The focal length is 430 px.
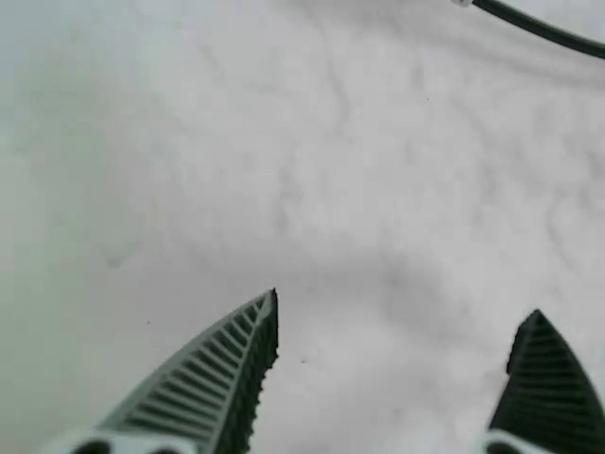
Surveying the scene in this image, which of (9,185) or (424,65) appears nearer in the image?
(424,65)

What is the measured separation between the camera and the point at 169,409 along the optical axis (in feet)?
0.258

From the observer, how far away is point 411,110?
0.493ft

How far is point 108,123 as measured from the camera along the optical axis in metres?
0.166

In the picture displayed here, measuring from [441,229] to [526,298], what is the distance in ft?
0.118

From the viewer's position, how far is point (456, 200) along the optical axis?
0.486ft

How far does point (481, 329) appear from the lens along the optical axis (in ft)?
0.482

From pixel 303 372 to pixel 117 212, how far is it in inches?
3.67

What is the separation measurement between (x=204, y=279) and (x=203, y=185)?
3.5cm

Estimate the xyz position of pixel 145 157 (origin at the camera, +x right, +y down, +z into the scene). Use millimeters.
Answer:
(-60, -27, 164)

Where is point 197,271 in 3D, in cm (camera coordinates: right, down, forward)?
(-4.0, 1.6, 16.1)

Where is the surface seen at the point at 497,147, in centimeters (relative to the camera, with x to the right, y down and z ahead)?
(6.6, -2.8, 14.6)

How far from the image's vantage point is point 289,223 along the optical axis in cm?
15.6

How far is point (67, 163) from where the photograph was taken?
0.552ft

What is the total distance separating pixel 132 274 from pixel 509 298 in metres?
0.137

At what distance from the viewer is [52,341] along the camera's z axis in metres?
0.169

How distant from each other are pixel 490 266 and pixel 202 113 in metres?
0.117

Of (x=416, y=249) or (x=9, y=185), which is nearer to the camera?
(x=416, y=249)

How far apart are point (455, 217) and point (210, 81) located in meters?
0.102

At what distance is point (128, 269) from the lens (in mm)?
165

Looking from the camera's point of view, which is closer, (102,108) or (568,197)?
(568,197)
